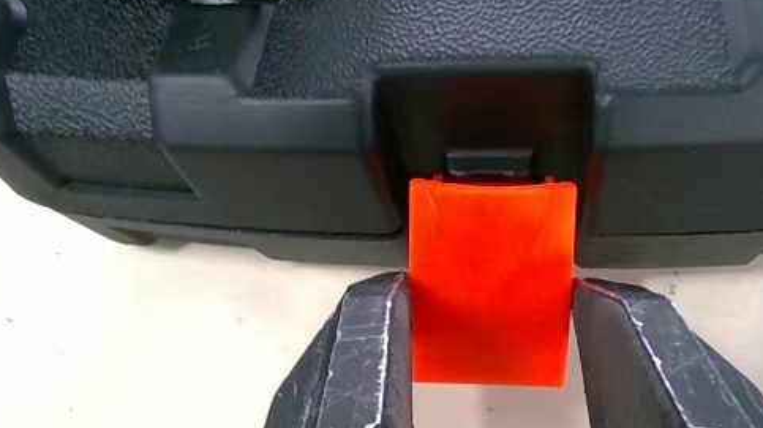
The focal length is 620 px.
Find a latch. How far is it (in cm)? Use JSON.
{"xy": [487, 280], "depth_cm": 10.2}
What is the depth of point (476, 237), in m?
0.100
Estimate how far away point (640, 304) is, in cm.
8.3
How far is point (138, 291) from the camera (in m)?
0.156
